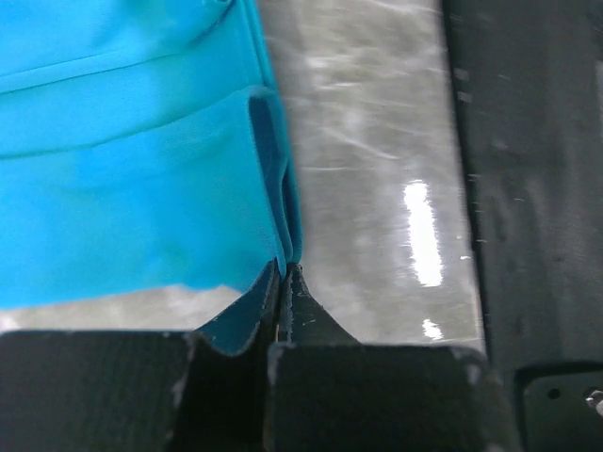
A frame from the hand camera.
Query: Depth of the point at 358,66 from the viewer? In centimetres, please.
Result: roughly 19 centimetres
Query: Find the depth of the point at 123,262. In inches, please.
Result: roughly 8 inches
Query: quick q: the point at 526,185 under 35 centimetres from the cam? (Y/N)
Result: Y
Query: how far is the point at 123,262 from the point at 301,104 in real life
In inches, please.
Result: roughly 5 inches
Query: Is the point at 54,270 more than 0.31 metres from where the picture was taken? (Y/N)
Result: N
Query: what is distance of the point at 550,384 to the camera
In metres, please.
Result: roughly 0.19 metres
